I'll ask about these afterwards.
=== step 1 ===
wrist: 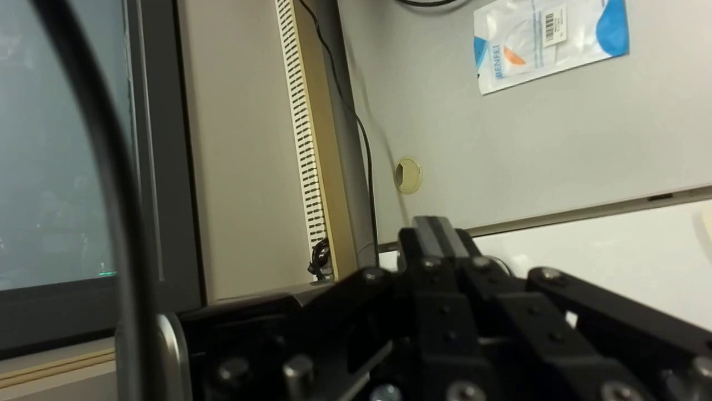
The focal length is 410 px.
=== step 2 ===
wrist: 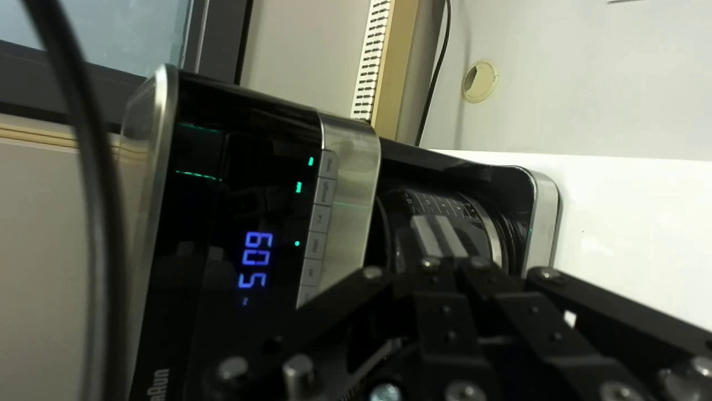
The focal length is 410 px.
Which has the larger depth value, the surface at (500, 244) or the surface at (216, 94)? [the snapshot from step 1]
the surface at (216, 94)

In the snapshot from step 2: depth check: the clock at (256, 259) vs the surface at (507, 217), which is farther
the surface at (507, 217)

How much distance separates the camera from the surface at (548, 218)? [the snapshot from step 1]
565 millimetres

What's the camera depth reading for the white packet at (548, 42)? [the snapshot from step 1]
563 millimetres

